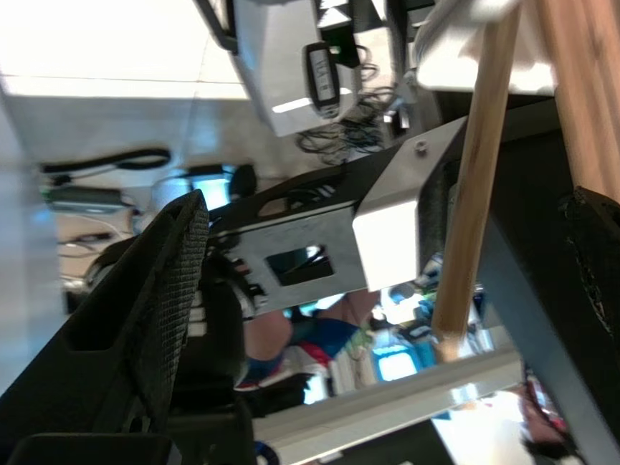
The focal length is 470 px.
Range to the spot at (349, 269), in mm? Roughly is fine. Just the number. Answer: 407
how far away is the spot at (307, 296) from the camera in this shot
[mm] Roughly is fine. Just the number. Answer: 429
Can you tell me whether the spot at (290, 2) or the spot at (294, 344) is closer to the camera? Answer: spot at (290, 2)
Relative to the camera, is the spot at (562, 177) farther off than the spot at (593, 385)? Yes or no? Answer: yes
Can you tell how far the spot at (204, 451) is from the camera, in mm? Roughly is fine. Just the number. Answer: 346
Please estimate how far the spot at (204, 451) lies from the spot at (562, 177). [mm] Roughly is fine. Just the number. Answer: 334
